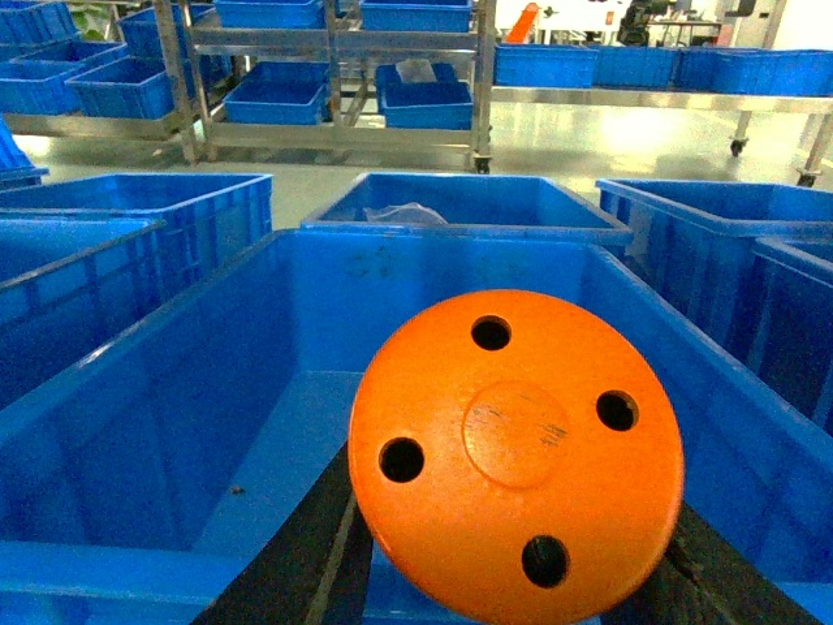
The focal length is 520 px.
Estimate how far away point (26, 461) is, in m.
0.196
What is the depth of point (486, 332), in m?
0.075
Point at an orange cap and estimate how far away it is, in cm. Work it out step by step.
Pixel: (516, 449)
Endpoints: (349, 457), (682, 457)
Apparent span = 682 − 349 = 333 px
Actual span ≈ 4.3 cm
Distance = focal length × actual span ÷ apparent span = 520 × 4.3 ÷ 333 = 6.7 cm
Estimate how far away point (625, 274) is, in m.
0.421
